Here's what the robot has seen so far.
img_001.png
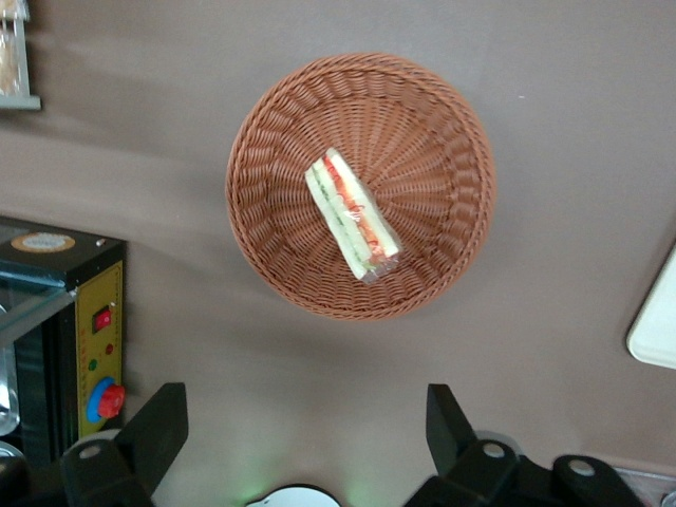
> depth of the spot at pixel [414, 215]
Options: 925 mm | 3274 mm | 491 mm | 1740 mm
491 mm
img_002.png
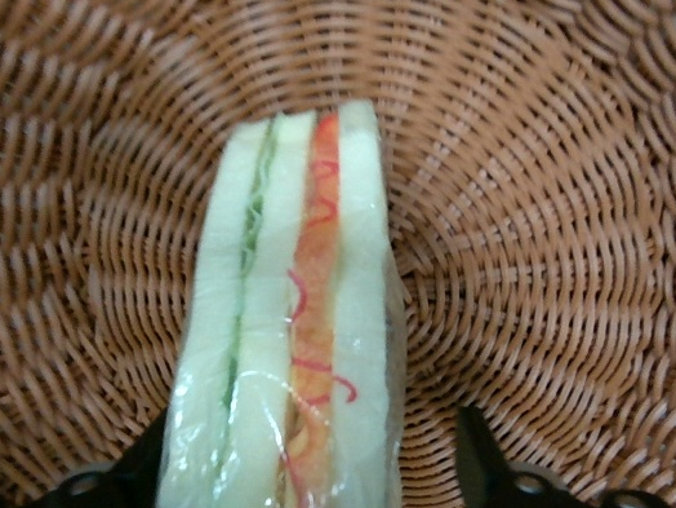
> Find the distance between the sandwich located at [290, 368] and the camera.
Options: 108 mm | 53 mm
108 mm
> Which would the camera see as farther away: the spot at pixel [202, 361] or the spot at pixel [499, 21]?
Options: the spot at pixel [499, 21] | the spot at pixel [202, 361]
the spot at pixel [499, 21]
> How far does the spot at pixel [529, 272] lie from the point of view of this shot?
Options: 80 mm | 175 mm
175 mm
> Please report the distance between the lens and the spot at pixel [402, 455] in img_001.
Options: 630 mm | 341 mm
630 mm
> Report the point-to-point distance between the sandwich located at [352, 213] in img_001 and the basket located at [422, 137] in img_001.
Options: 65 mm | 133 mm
133 mm
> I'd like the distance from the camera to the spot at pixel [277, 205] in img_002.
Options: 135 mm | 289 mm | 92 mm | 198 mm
135 mm
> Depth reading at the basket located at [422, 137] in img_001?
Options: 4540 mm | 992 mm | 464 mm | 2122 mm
464 mm
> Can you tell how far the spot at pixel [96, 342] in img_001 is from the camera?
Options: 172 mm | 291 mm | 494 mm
494 mm
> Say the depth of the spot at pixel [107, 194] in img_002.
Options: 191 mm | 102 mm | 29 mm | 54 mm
191 mm
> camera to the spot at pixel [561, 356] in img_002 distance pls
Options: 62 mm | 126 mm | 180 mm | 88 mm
180 mm
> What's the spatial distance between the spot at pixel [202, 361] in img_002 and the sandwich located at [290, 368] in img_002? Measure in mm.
23 mm
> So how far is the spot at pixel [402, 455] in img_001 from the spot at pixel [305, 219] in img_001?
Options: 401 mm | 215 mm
401 mm
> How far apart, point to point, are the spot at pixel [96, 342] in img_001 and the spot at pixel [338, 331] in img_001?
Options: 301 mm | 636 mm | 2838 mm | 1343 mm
301 mm
